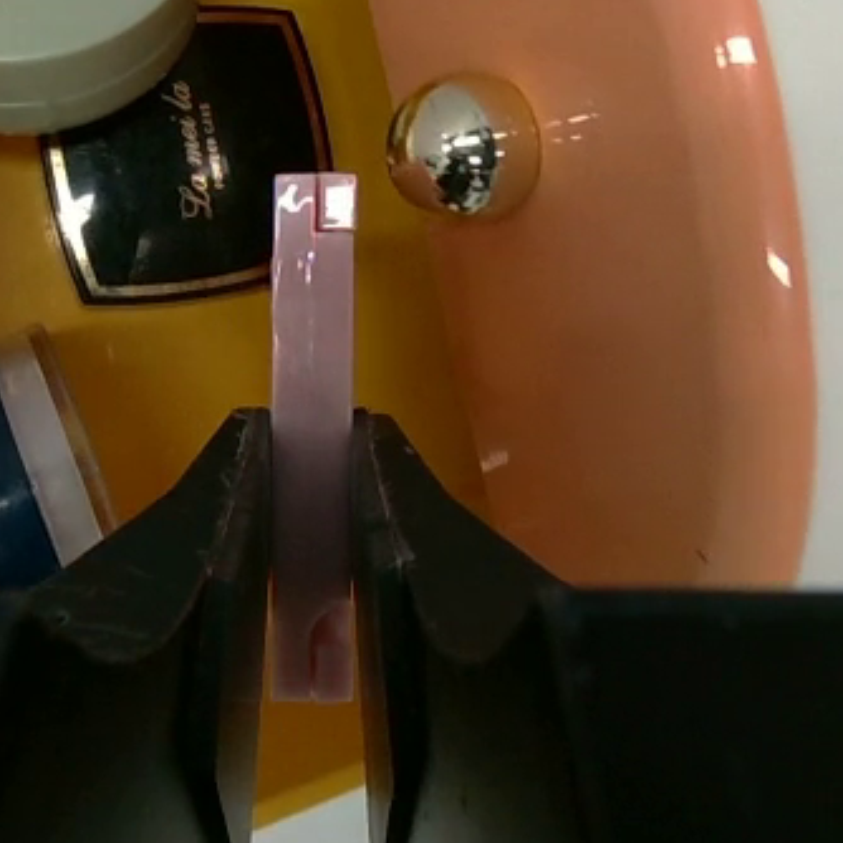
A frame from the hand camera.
Q: If x runs from the photo's left edge rightward, is the blue compact at (3, 453)'s x minus the chrome knob at (468, 145)'s x negative?
A: yes
B: no
A: A
Q: In which direction, rightward or leftward from the camera, would a sideways sweep of the blue compact at (3, 453) bring it into contact with the black compact at (188, 152)?
A: rightward
B: leftward
A: A
Q: To help someone find the pink palette at (314, 301), should I tell them to look right of the chrome knob at (468, 145) in the image?
A: no
B: yes
A: A
Q: Measuring in pixels up from the bottom edge of the photo, is the chrome knob at (468, 145) at a greater height than the pink palette at (314, 301)?
A: no
B: yes
A: B
Q: Which side of centre, right or left, is the only one the black compact at (188, 152) is absent from?
A: right
B: left
A: A
